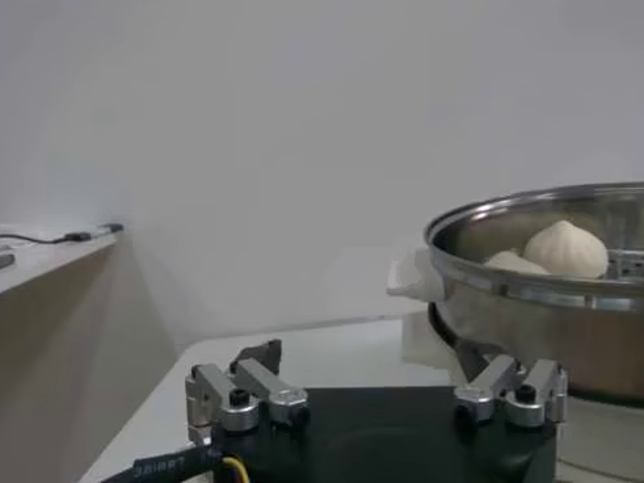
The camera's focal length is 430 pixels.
The camera is separated from point (189,30) by 25.2 inches.
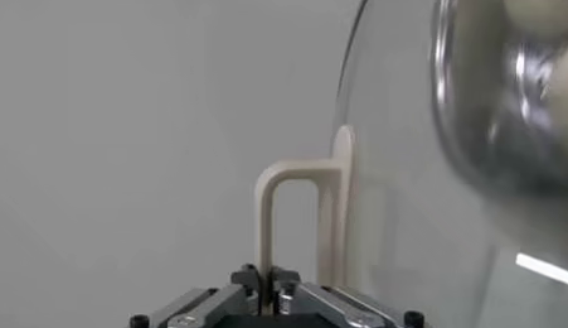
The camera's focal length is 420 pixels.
The camera is separated from point (232,19) by 21.1 inches.
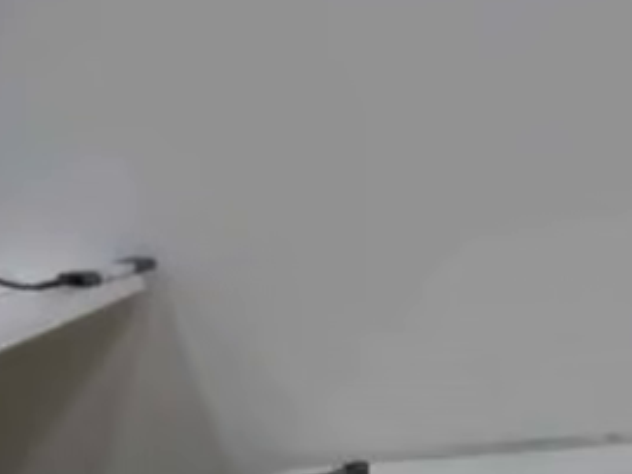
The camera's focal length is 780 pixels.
The camera is separated from point (62,130) by 30.5 inches.
